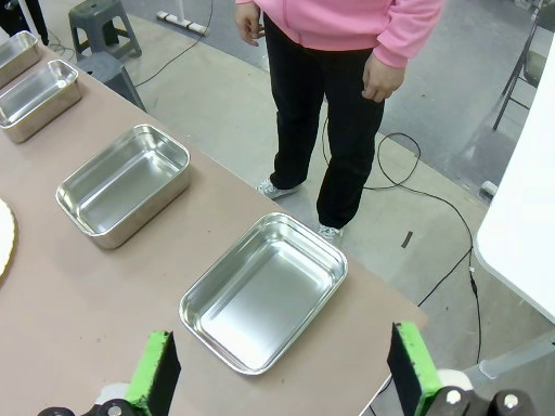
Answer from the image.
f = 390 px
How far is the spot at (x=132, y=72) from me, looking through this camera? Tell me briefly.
Around 2.2 metres.
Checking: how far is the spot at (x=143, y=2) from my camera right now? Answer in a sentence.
I'd say 2.7 metres.
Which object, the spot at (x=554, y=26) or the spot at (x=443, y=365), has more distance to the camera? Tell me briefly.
The spot at (x=554, y=26), by depth.
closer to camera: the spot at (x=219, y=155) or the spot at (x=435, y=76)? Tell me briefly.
the spot at (x=219, y=155)
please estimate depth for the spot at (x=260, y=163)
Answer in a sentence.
The spot at (x=260, y=163) sits about 1.8 metres away.
